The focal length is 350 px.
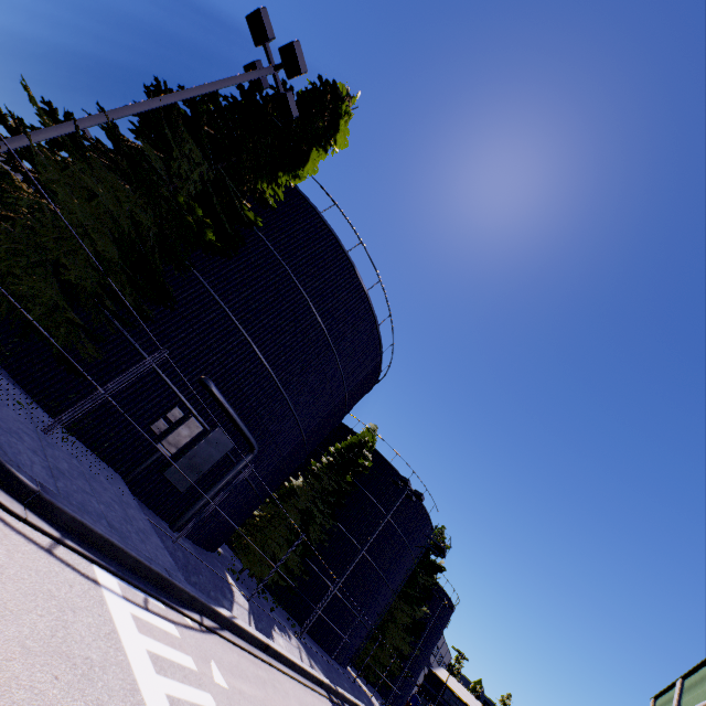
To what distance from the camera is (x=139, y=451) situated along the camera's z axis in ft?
37.4

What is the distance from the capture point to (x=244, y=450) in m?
14.1

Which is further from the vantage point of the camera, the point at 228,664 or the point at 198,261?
the point at 198,261

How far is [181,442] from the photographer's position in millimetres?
11883

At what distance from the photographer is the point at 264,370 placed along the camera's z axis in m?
14.0

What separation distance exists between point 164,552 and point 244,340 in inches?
284

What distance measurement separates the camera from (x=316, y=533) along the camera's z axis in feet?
76.2

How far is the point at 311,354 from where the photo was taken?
50.6 feet

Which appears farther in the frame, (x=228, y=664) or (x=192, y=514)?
(x=192, y=514)

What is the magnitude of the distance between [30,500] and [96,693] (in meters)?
2.95

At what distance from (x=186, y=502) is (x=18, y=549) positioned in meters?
9.34

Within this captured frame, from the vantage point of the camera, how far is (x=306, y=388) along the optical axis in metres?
15.6

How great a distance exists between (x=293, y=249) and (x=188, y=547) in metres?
11.9

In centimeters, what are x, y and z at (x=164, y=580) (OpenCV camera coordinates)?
(-376, 455, 706)

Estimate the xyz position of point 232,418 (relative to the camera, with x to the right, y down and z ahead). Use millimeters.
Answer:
(-4406, 2394, 12875)

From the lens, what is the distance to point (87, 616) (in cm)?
434

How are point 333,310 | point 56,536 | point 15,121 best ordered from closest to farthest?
1. point 56,536
2. point 15,121
3. point 333,310

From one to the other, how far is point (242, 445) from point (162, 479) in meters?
2.92

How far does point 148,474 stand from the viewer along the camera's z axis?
11594 millimetres

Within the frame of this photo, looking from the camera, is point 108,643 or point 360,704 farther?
point 360,704

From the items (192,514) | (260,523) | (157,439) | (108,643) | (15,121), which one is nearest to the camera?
(108,643)

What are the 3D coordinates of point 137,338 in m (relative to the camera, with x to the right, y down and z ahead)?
(-7.07, -0.49, 11.57)

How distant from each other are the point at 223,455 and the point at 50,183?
940 cm
